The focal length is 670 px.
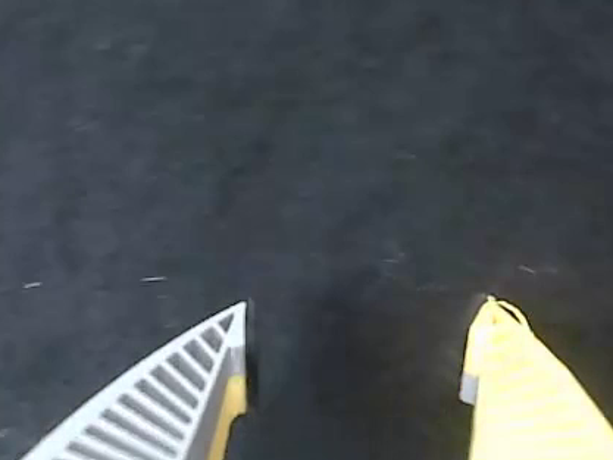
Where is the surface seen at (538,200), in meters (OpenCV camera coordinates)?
(0.052, -0.007, 0.151)

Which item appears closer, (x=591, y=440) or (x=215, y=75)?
(x=591, y=440)

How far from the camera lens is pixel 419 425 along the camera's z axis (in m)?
0.15

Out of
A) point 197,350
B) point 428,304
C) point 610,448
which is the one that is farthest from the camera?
point 428,304

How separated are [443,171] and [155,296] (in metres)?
0.07

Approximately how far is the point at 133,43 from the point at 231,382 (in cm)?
8.4

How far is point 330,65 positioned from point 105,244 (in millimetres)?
67

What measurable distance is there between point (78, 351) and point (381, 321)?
7.1 cm

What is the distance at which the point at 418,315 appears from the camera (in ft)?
0.50

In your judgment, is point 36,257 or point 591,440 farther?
point 36,257

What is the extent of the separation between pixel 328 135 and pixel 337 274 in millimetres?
32

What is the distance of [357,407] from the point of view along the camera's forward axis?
15.2 cm

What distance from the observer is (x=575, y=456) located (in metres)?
0.09

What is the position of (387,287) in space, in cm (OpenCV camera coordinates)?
(1.8, 1.3, 15.2)

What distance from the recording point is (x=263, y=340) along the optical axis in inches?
6.02

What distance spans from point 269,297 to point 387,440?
4.1 centimetres

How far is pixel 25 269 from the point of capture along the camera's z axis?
0.511 feet

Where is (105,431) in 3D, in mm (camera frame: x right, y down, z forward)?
(-29, 29, 95)

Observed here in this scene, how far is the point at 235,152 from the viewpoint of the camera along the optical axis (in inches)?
6.05

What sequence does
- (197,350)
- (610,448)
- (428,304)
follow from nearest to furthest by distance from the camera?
(610,448)
(197,350)
(428,304)

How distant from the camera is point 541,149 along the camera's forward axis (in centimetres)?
15.1

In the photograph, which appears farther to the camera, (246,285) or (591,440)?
(246,285)

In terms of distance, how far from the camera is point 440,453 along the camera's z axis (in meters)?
0.15
